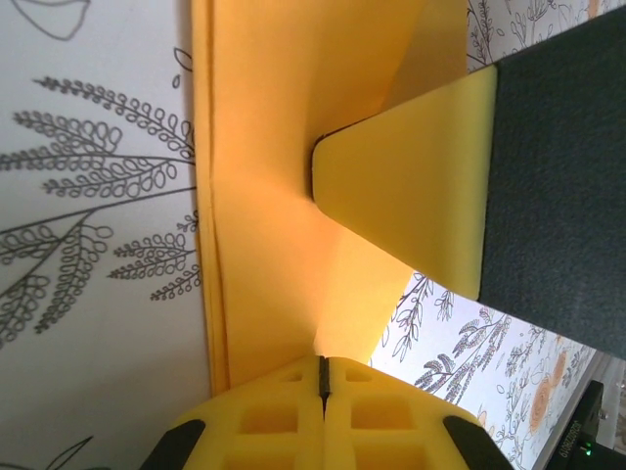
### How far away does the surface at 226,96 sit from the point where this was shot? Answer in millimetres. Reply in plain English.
The surface at 226,96 appears at a camera distance of 68 mm.

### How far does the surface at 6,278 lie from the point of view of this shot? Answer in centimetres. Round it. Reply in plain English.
Measured from the camera, the surface at 6,278 is 5 cm away.

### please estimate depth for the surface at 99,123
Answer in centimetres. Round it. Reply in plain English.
The depth of the surface at 99,123 is 6 cm.

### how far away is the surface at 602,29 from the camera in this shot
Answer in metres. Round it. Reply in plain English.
The distance between the lens and the surface at 602,29 is 0.05 m.

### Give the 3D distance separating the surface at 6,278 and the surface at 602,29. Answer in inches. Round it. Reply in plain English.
A straight line from the surface at 6,278 to the surface at 602,29 would be 3 in long.

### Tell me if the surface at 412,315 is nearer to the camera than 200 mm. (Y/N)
Y

